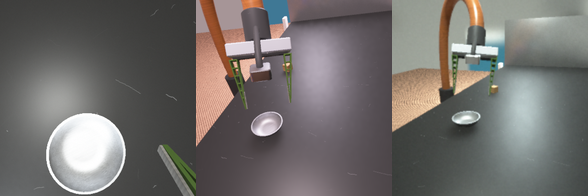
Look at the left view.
Question: Report the point-to-point distance between the surface at (141, 104) and the surface at (175, 84). (Unit: millimeters) Reply in plain English.
Answer: My estimate is 62 millimeters.

Question: What's the camera's distance to the bowl at (85, 153) (millimeters)? Reply in plain English.
Answer: Around 236 millimeters.

Question: Distance, the surface at (82, 47) to the bowl at (85, 153) (millimeters)? Reply in plain English.
Answer: Roughly 153 millimeters in a straight line.

Question: How far back from the lens is the surface at (98, 154) (millimeters)? Reply in plain English.
Answer: 241 millimeters from the camera.

Question: Where along the depth axis is the surface at (124, 122), counting from the camera (millimeters)? Reply in plain English.
Answer: About 255 millimeters from the camera.

